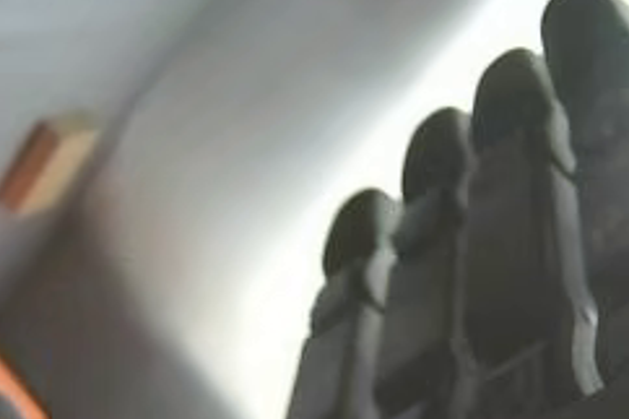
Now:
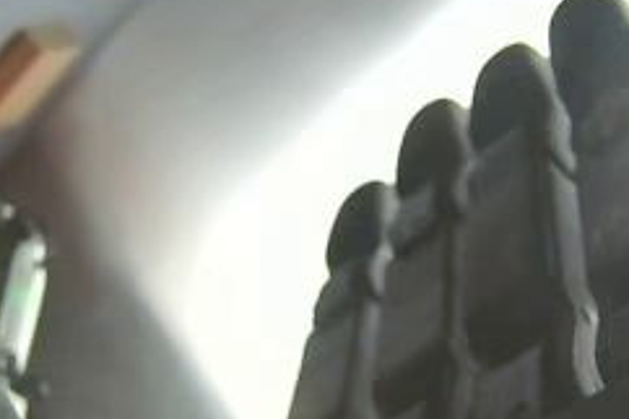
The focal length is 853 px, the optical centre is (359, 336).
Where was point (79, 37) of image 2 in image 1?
[98, 120]
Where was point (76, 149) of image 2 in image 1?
[113, 224]
